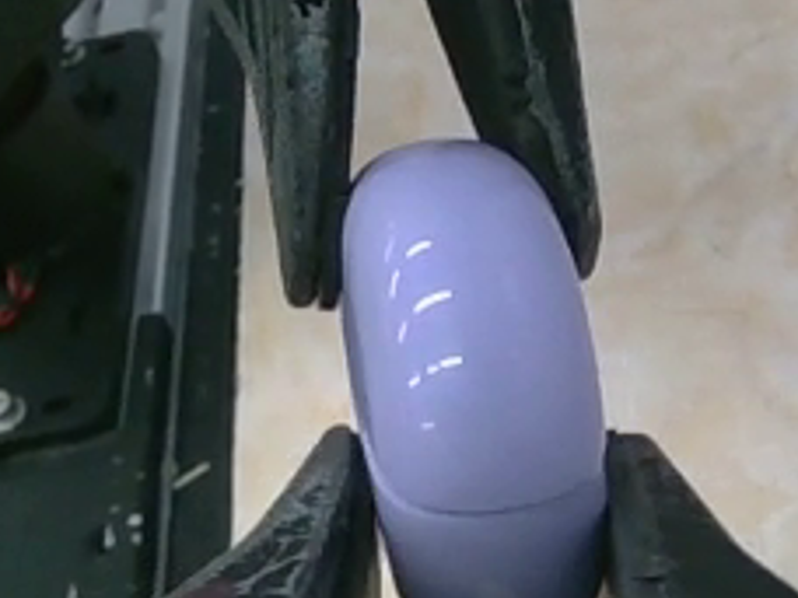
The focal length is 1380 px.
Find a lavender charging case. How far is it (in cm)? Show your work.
Position in the image: (470, 365)
Edge pixels: (359, 417), (598, 378)
Apparent size = √((598 - 359)² + (417 - 378)²) = 242 px
Actual size ≈ 2.1 cm
Distance = focal length · actual size / apparent size = 1380 · 2.1 / 242 = 12.0 cm
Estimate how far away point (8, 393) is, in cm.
44.8
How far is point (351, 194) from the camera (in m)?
0.128
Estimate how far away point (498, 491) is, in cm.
11.4
